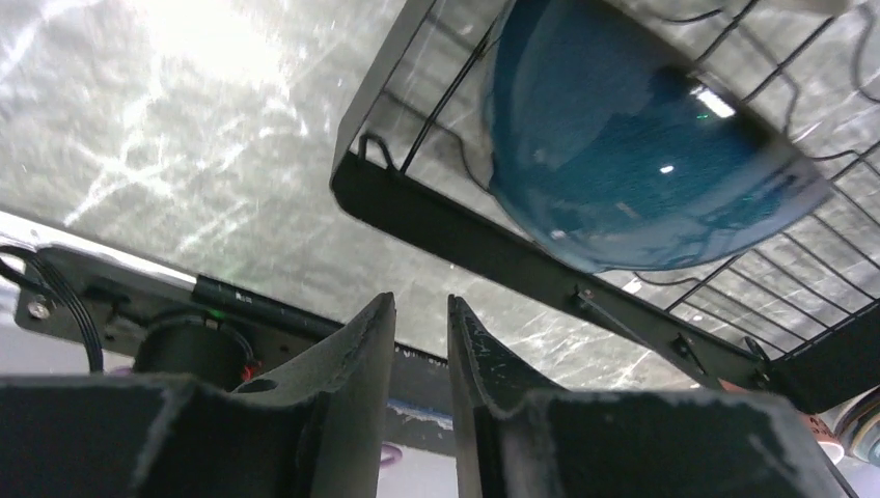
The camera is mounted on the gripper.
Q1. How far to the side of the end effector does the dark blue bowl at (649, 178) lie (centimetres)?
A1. Around 7.2 cm right.

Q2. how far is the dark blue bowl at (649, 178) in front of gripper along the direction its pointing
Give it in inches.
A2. About 1.0 in, forward only.

